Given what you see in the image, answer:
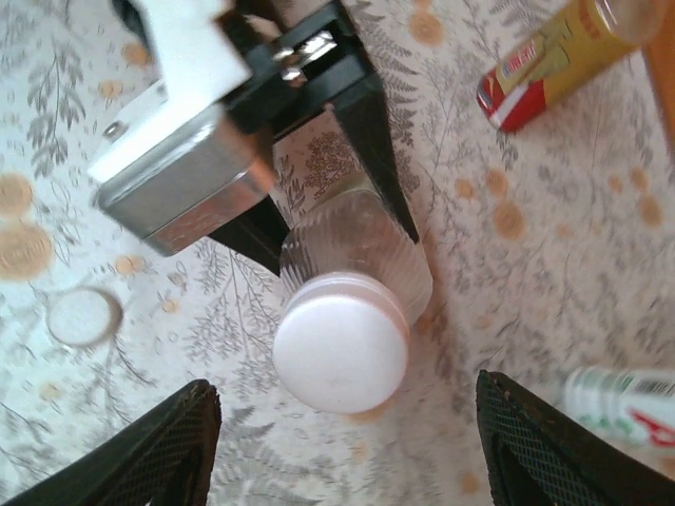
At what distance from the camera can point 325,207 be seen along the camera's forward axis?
0.181 metres

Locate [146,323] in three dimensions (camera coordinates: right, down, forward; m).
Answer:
(-0.136, 0.047, 0.288)

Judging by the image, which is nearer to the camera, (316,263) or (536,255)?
(316,263)

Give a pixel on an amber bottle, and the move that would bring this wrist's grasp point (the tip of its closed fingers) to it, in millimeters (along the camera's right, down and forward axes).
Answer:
[548, 53], offset (171, -200, 238)

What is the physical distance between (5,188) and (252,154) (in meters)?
0.272

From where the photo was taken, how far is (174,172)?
9.7 cm

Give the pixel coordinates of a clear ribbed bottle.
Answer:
(364, 237)

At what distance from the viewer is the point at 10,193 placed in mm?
278

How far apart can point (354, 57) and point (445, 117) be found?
0.289m

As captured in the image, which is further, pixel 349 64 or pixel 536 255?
pixel 536 255

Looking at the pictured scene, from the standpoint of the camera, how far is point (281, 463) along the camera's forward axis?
0.297 metres

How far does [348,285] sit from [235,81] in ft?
0.200

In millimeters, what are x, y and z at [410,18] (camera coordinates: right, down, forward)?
(73, -244, 417)

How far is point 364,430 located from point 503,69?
13.50 inches

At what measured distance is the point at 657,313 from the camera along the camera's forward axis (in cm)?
44.2

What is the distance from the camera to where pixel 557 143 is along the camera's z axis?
0.445 meters

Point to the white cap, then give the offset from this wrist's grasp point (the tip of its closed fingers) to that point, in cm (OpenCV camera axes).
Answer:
(340,343), offset (-0.2, -0.8, 1.9)

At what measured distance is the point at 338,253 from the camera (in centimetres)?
16.0

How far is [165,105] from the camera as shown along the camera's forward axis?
3.81 inches

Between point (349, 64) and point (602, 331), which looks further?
point (602, 331)
